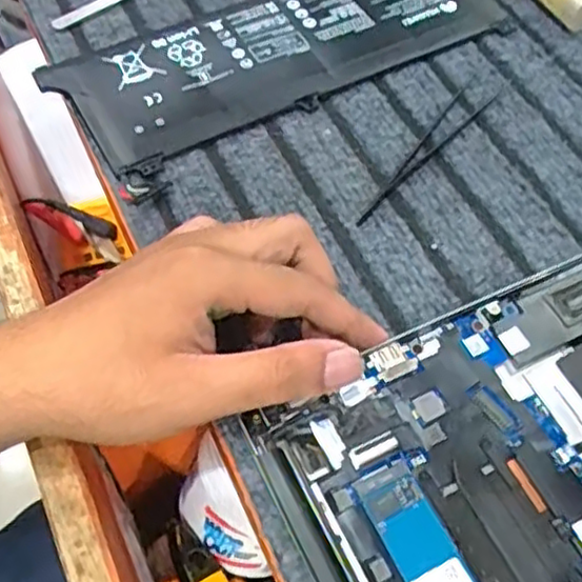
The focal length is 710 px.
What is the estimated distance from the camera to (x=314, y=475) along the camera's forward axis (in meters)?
0.272

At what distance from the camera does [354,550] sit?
0.258 metres

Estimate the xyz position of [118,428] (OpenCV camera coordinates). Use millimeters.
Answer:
(-61, 49, 253)

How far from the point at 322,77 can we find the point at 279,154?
0.194ft

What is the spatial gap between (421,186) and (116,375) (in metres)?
0.192

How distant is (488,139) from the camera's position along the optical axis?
383mm

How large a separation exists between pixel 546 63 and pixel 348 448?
0.884ft

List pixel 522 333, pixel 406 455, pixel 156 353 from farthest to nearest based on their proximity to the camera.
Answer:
pixel 522 333 > pixel 406 455 > pixel 156 353

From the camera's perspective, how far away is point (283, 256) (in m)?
0.294

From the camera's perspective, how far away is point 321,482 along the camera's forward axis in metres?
0.271

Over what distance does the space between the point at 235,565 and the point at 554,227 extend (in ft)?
0.777

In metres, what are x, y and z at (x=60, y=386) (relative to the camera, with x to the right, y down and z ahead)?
(-0.080, 0.033, 0.248)

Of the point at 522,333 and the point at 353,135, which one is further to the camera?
the point at 353,135

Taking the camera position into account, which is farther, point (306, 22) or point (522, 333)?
point (306, 22)

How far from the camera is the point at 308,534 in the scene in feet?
0.873

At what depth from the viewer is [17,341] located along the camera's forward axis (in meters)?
0.259

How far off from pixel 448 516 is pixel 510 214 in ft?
0.526

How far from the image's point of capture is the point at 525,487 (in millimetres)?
272

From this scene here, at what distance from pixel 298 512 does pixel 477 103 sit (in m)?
0.247

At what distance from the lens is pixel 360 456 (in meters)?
0.276

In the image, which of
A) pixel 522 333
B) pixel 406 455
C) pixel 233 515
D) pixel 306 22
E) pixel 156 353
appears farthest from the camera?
pixel 306 22

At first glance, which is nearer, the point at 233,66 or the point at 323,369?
the point at 323,369

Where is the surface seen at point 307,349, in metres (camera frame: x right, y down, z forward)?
(0.006, 0.022, 0.266)
